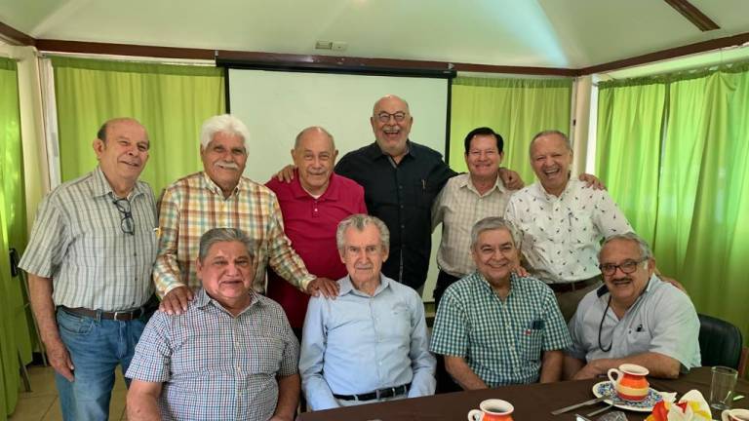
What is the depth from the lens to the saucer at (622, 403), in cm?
154.9
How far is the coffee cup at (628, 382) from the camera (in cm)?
153.9
